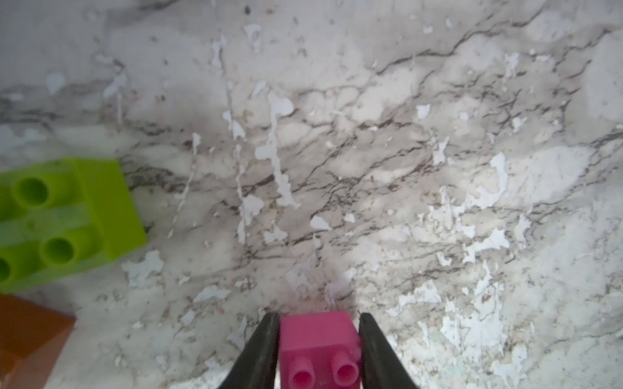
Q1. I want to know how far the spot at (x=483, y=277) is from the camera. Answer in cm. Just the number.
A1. 11.5

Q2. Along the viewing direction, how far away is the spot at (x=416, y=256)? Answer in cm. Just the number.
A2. 10.8

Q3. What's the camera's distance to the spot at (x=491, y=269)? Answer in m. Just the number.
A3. 0.115

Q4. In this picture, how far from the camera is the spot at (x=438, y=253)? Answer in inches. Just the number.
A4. 4.3

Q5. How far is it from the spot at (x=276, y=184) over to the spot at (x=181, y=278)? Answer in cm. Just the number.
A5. 5.4

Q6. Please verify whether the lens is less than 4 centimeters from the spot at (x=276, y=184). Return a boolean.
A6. False

